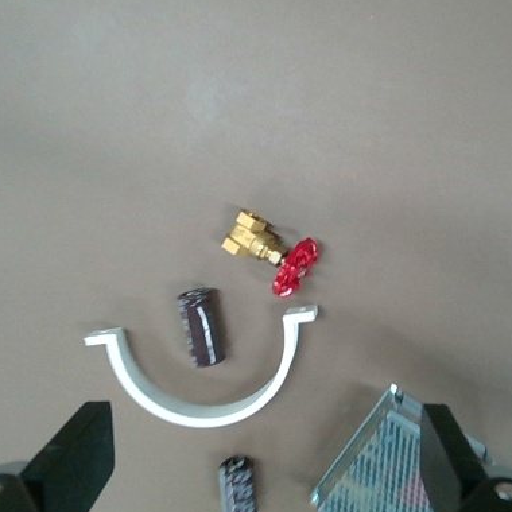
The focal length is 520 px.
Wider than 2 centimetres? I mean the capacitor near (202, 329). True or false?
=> True.
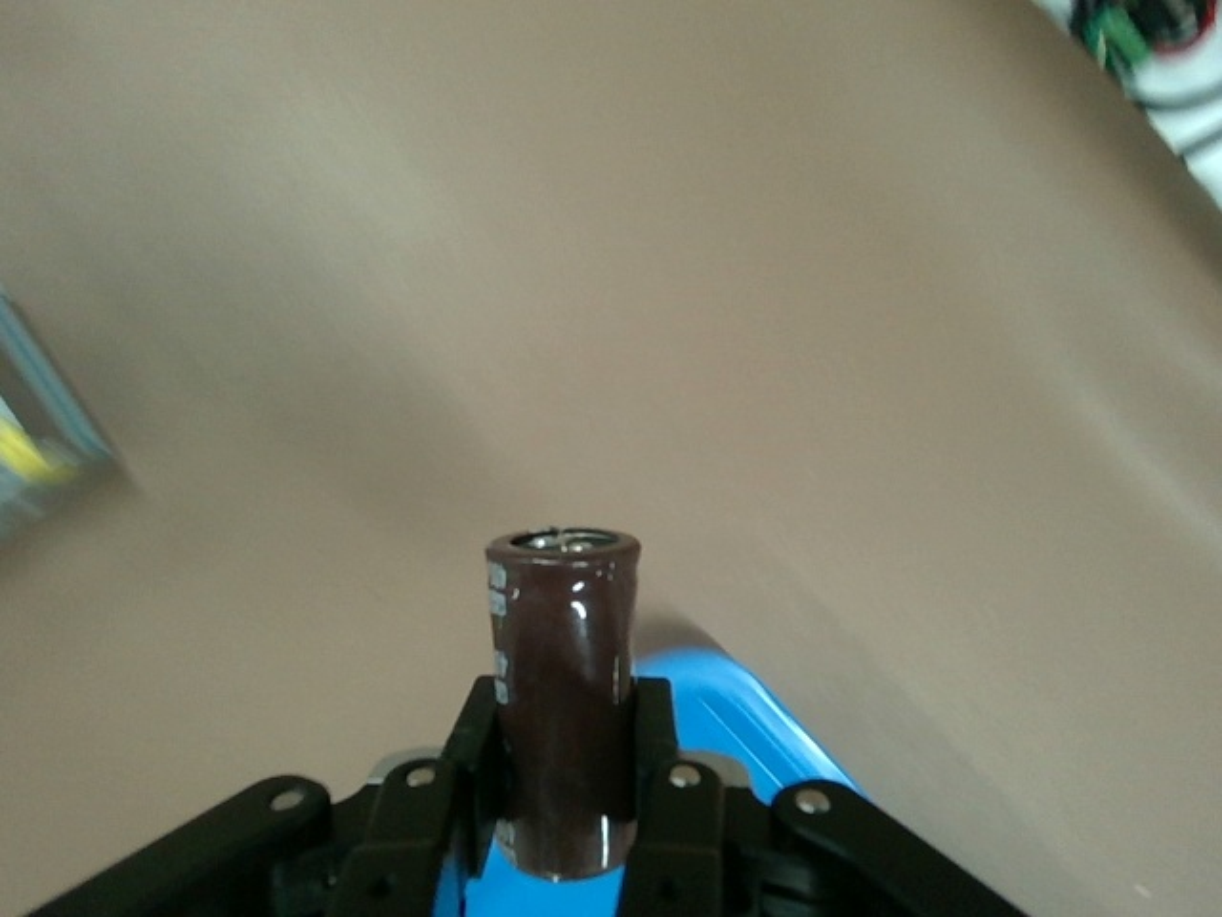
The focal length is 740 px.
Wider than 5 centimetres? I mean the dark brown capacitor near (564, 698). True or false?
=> False.
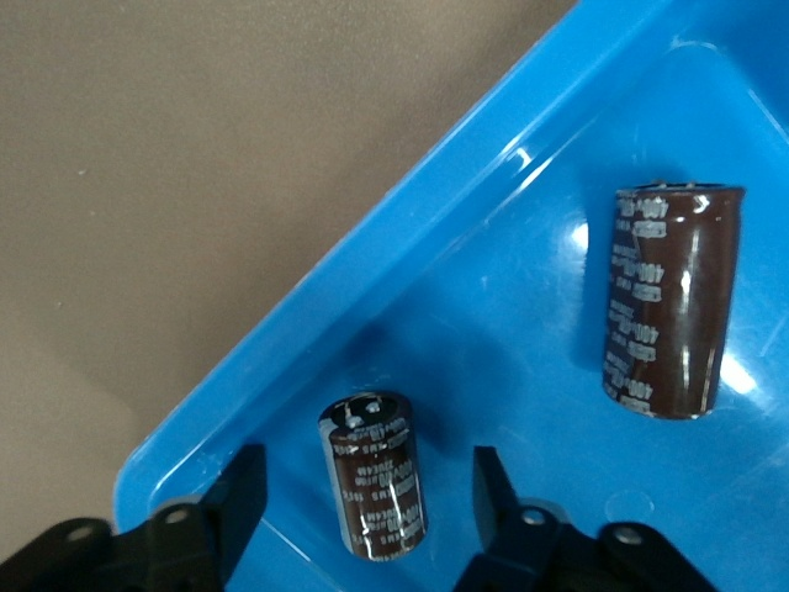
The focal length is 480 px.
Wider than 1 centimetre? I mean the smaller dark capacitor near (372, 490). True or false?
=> True.
